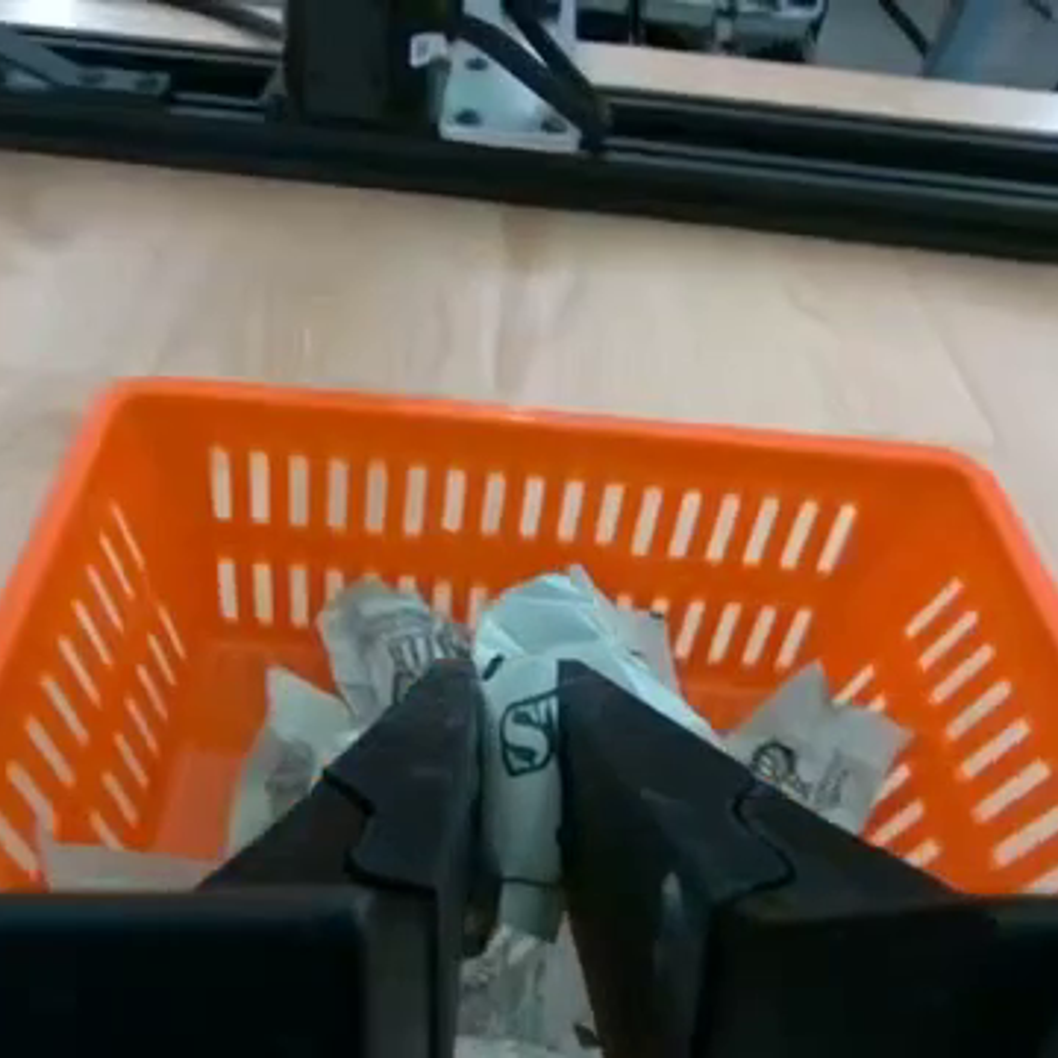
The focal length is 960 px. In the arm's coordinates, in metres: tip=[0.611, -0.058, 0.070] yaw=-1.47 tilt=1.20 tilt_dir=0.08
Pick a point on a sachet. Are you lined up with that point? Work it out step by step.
Sachet: at (530, 706)
Where the gripper would land if lowered straight down: (505, 696)
Offset right in the image ≈ 0.001 m
Offset up in the image ≈ -0.007 m
Image right, in the arm's axes = (cos(yaw), sin(yaw)) = (cos(-1.47), sin(-1.47)) = (0.101, -0.995)
Image up, in the arm's axes = (-sin(yaw), cos(yaw)) = (0.995, 0.101)
Move = offset right × image right + offset up × image up = 0.001 × (0.101, -0.995) + (-0.007) × (0.995, 0.101) = (-0.007, -0.002) m
Goal = tip + move = (0.611, -0.058) + (-0.007, -0.002) = (0.604, -0.060) m
Length of the move = √((-0.007)² + (-0.002)²) = 0.007 m
Lined up (within 0.02 m)? 0.007 < 0.02, so yes
